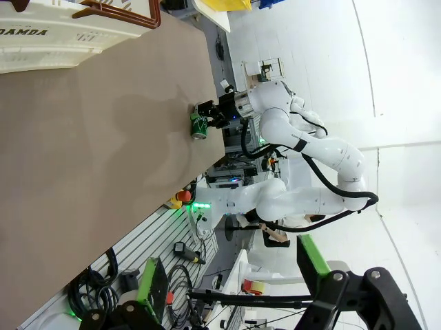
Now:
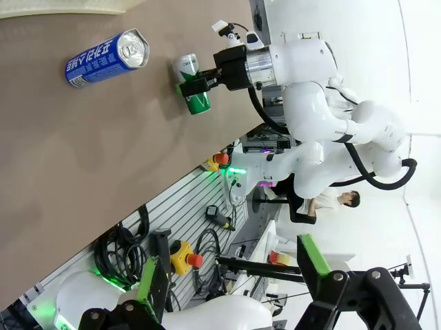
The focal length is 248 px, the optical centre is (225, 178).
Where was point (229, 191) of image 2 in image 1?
[196, 226]
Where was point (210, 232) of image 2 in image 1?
[180, 268]
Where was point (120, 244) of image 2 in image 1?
[91, 286]
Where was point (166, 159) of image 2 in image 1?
[126, 204]
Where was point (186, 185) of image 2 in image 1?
[151, 224]
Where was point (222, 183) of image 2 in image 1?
[188, 218]
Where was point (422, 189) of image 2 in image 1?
[393, 199]
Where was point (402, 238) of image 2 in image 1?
[379, 249]
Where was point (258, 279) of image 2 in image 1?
[233, 308]
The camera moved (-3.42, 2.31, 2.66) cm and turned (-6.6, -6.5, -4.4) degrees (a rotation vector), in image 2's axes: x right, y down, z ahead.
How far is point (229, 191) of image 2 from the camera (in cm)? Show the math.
Match in image 1: (196, 226)
Lens distortion: small
Corrected for the turn = (196, 226) rotated by (6.6, 6.5, 4.4) degrees = (222, 195)
Disparity in x = 222 − 229 = -7 px, too small to triangulate
Estimated depth ≈ 109.1 cm
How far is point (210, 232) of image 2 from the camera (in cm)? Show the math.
Match in image 1: (180, 268)
Lens distortion: too large to triangulate
Estimated depth ≈ 98.3 cm
